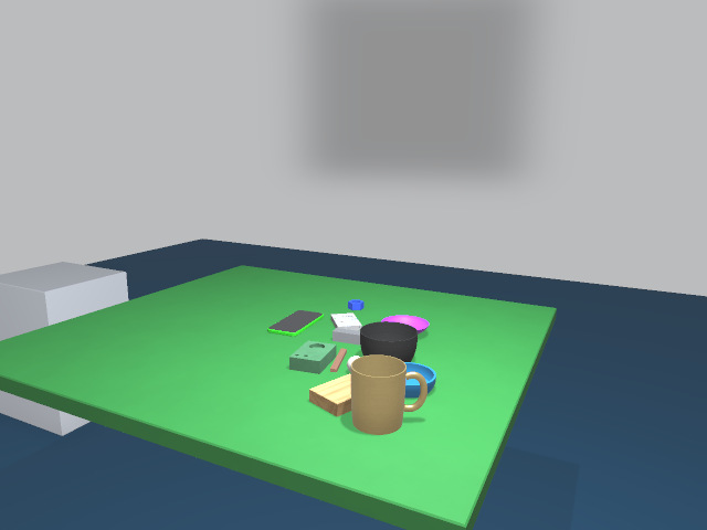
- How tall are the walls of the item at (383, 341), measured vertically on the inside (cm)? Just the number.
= 5.3
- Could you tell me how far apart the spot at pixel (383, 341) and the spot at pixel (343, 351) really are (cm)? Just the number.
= 11.8
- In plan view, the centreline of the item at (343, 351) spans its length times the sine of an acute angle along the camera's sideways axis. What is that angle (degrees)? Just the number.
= 10
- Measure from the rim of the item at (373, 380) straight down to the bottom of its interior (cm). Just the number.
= 8.0
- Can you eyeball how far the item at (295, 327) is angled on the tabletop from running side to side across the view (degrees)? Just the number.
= 68
